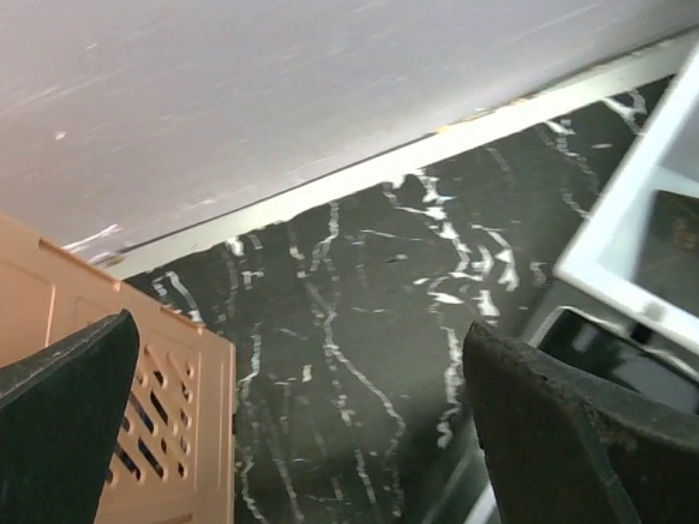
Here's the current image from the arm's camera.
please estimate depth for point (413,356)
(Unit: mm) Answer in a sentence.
The range from the camera to point (413,356) is 286 millimeters.
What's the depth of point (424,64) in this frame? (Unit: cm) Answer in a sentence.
The z-distance from the camera to point (424,64) is 28.9 centimeters.
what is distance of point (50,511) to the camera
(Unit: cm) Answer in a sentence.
The z-distance from the camera to point (50,511) is 9.7 centimeters.
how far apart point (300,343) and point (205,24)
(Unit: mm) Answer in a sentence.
A straight line from point (300,343) to point (205,24) would be 163 millimeters long.
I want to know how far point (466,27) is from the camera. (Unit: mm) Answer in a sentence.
The z-distance from the camera to point (466,27) is 274 millimeters.
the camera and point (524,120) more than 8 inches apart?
yes
